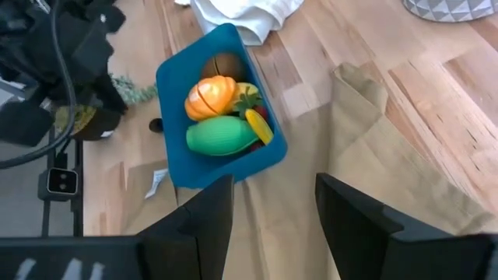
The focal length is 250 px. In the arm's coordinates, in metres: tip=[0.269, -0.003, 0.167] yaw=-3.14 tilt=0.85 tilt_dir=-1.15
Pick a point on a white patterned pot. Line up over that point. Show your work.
White patterned pot: pixel (429, 12)
Spot straight below the gripper: (335, 219)
Error right in the picture: about 0.125 m
Error up in the picture: about 0.208 m
Picture right, in the arm's axes = (cos(yaw), sin(yaw)) = (cos(-3.14), sin(-3.14)) = (-1.000, -0.002)
Picture up, in the arm's axes = (-sin(yaw), cos(yaw)) = (0.002, -1.000)
Move = error right * picture right + error up * picture up = 0.125 * (-1.000, -0.002) + 0.208 * (0.002, -1.000) = (-0.125, -0.208) m
New position = tip + move = (0.269, -0.003) + (-0.125, -0.208) = (0.144, -0.211) m
Distance to move = sqrt((-0.125)^2 + (-0.208)^2) = 0.243 m
Already lined up (within 0.02 m)? 0.243 >= 0.02, so no
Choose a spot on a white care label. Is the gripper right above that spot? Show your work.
White care label: pixel (159, 173)
Spot straight below the gripper: (335, 219)
Error right in the picture: about -0.236 m
Error up in the picture: about 0.069 m
Picture right, in the arm's axes = (cos(yaw), sin(yaw)) = (cos(-3.14), sin(-3.14)) = (-1.000, -0.002)
Picture up, in the arm's axes = (-sin(yaw), cos(yaw)) = (0.002, -1.000)
Move = error right * picture right + error up * picture up = -0.236 * (-1.000, -0.002) + 0.069 * (0.002, -1.000) = (0.236, -0.069) m
New position = tip + move = (0.269, -0.003) + (0.236, -0.069) = (0.505, -0.072) m
Distance to move = sqrt(0.236^2 + (-0.069)^2) = 0.246 m
Lined up (within 0.02 m)? 0.246 >= 0.02, so no
